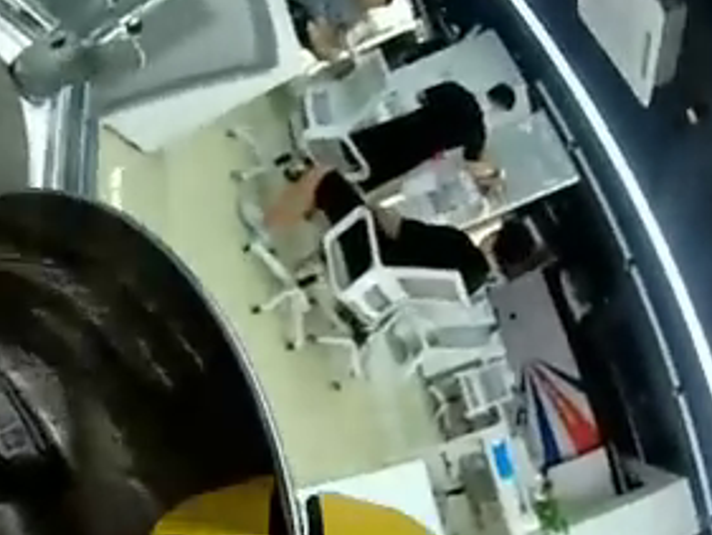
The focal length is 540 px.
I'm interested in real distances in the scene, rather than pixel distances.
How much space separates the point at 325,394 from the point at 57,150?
2750mm

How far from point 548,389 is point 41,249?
565.3 cm

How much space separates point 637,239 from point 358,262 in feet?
9.851

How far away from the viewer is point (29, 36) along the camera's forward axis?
0.352 m

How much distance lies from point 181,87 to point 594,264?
199.66 inches

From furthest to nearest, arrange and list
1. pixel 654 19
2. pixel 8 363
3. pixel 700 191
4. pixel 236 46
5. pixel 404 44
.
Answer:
pixel 404 44
pixel 700 191
pixel 654 19
pixel 236 46
pixel 8 363

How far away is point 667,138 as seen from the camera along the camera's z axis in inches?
121.52

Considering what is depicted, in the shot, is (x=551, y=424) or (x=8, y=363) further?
(x=551, y=424)

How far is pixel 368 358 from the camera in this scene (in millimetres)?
3893

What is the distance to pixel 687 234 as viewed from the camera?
3305mm

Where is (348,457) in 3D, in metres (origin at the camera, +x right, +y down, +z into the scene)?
(-0.030, 1.099, 2.970)

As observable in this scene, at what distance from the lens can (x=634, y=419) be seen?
4855mm

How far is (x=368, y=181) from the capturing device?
10.235 ft

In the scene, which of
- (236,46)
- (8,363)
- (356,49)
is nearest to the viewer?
(8,363)

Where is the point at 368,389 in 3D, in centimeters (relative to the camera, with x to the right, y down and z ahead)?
(9.6, 85.5, 371.2)

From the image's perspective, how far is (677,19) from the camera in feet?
7.450

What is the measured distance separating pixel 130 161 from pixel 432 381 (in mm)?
4293

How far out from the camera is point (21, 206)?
0.133 metres

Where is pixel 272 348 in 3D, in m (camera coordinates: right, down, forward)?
(-0.400, 0.397, 2.567)

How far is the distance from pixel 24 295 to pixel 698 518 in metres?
6.000

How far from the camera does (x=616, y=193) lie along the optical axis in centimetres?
415.0

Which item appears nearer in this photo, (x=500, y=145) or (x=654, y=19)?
(x=654, y=19)

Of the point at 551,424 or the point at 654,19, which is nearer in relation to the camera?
the point at 654,19
